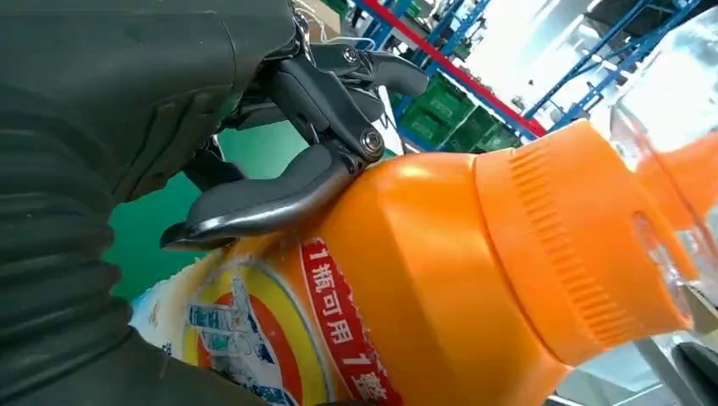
(1) Depth estimate for point (153,205), please. (Unit: cm) Reply in plain English.
Solution: The image puts point (153,205) at a depth of 32.8 centimetres.
